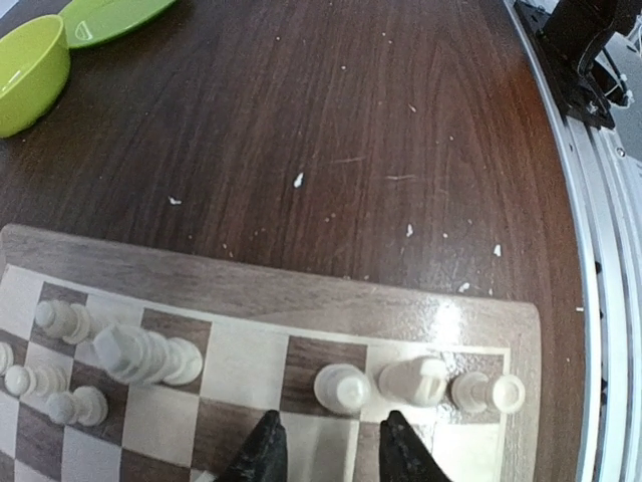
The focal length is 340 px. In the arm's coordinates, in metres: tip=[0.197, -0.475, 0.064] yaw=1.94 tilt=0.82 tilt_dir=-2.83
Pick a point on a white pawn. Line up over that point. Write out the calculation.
White pawn: at (342, 387)
Where the gripper would land: (330, 419)
Error right in the image ≈ 0.001 m
Error up in the image ≈ 0.013 m
Image right, in the arm's axes = (cos(yaw), sin(yaw)) = (cos(1.94), sin(1.94)) = (-0.361, 0.933)
Image up, in the arm's axes = (-sin(yaw), cos(yaw)) = (-0.933, -0.361)
Move = error right × image right + error up × image up = 0.001 × (-0.361, 0.933) + 0.013 × (-0.933, -0.361) = (-0.012, -0.004) m
Target = tip + move = (0.197, -0.475) + (-0.012, -0.004) = (0.185, -0.479) m
Length of the move = √((-0.012)² + (-0.004)²) = 0.013 m
Already lined up (within 0.02 m)? 0.013 < 0.02, so yes
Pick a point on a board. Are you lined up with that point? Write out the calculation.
Board: at (266, 326)
Where the gripper would land: (330, 419)
Error right in the image ≈ -0.025 m
Error up in the image ≈ 0.034 m
Image right, in the arm's axes = (cos(yaw), sin(yaw)) = (cos(1.94), sin(1.94)) = (-0.361, 0.933)
Image up, in the arm's axes = (-sin(yaw), cos(yaw)) = (-0.933, -0.361)
Move = error right × image right + error up × image up = -0.025 × (-0.361, 0.933) + 0.034 × (-0.933, -0.361) = (-0.023, -0.036) m
Target = tip + move = (0.197, -0.475) + (-0.023, -0.036) = (0.174, -0.511) m
Length of the move = √((-0.023)² + (-0.036)²) = 0.043 m
Lined up (within 0.02 m)? 0.043 ≥ 0.02, so no
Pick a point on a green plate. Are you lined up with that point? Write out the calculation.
Green plate: at (94, 22)
Where the gripper would land: (330, 419)
Error right in the image ≈ -0.235 m
Error up in the image ≈ 0.307 m
Image right, in the arm's axes = (cos(yaw), sin(yaw)) = (cos(1.94), sin(1.94)) = (-0.361, 0.933)
Image up, in the arm's axes = (-sin(yaw), cos(yaw)) = (-0.933, -0.361)
Move = error right × image right + error up × image up = -0.235 × (-0.361, 0.933) + 0.307 × (-0.933, -0.361) = (-0.202, -0.330) m
Target = tip + move = (0.197, -0.475) + (-0.202, -0.330) = (-0.005, -0.805) m
Length of the move = √((-0.202)² + (-0.330)²) = 0.387 m
Lined up (within 0.02 m)? 0.387 ≥ 0.02, so no
